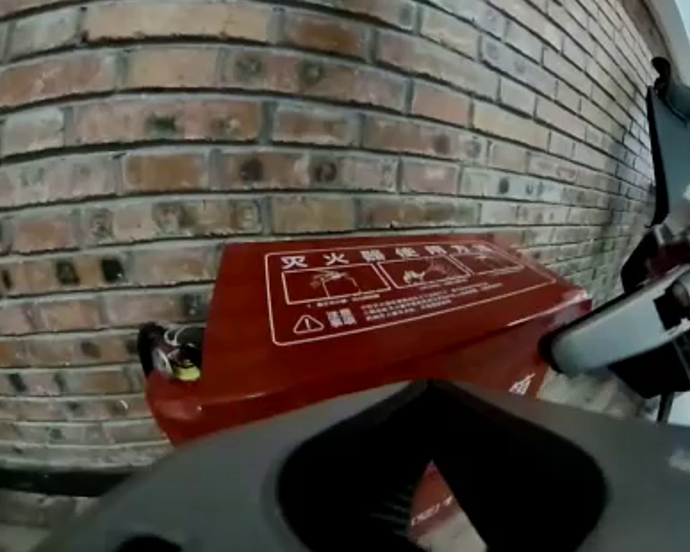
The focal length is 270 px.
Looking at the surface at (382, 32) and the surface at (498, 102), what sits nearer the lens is the surface at (382, 32).
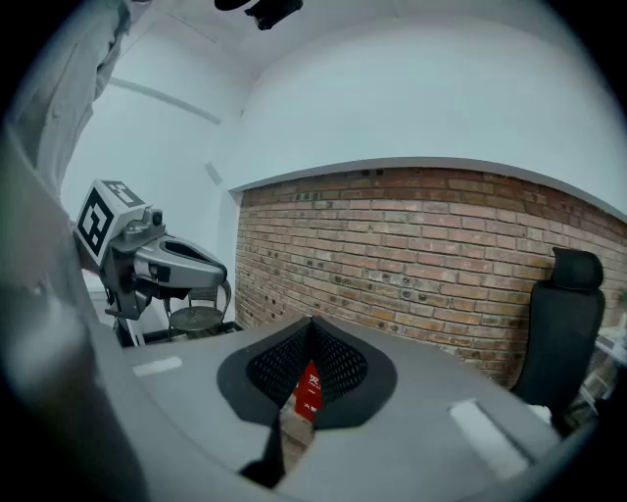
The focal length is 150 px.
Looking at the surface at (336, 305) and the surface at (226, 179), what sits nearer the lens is the surface at (336, 305).
